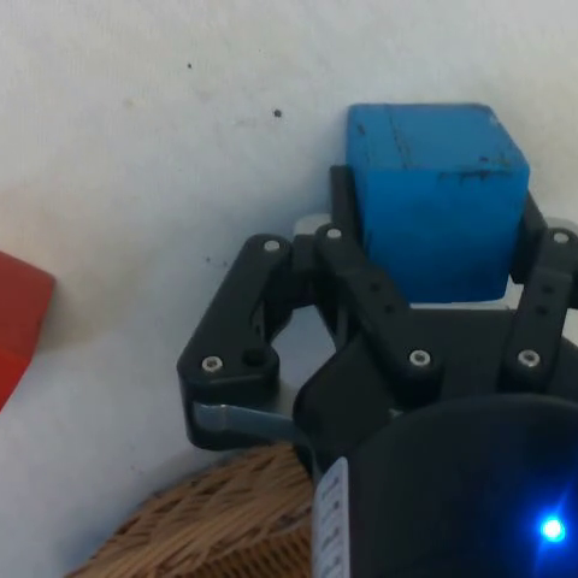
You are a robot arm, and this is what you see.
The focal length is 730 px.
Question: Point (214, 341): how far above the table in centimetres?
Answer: 11.0 centimeters

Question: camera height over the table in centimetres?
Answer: 23.8 centimeters

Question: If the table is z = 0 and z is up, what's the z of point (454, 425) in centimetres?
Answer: 15.6 centimeters

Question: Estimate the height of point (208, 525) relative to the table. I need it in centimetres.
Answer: 5.8 centimeters

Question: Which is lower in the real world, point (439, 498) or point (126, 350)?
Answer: point (126, 350)

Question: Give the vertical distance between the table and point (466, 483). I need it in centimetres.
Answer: 16.8 centimeters

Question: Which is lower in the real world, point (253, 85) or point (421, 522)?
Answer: point (253, 85)

